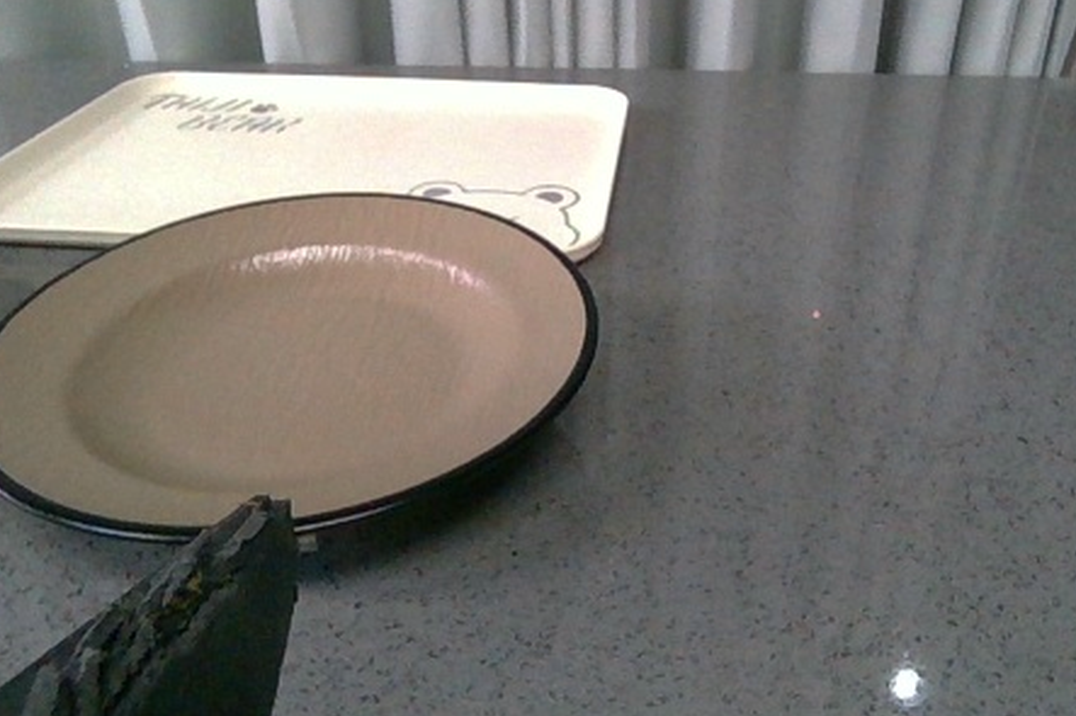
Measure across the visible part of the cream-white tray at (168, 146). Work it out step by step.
Actual size ≈ 37.4 cm
Opposite edges: (5, 154), (614, 171)
Size in the image = sqrt((614 - 5)^2 + (171 - 154)^2) = 609 px
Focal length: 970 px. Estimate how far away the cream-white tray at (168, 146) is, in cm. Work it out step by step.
Distance from the camera = focal length * actual size / size in the image = 970 * 37.4 / 609 = 59.6 cm
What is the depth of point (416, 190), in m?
0.570
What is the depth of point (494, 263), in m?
0.409
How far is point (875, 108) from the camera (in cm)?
70.6
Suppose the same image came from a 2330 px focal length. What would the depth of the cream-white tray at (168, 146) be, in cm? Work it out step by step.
Distance from the camera = focal length * actual size / size in the image = 2330 * 37.4 / 609 = 143.1 cm
